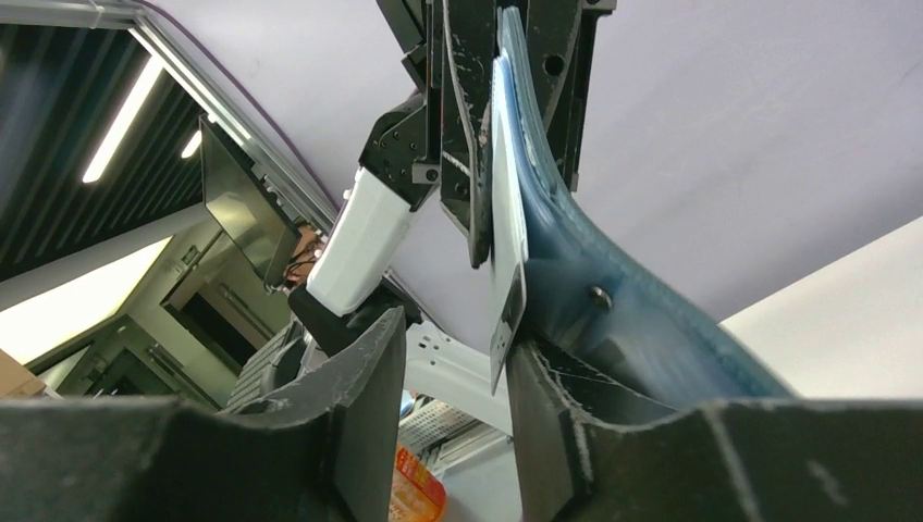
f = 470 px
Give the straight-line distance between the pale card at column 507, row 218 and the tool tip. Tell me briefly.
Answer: Right now, the pale card at column 507, row 218 is 0.05m from the gripper tips.
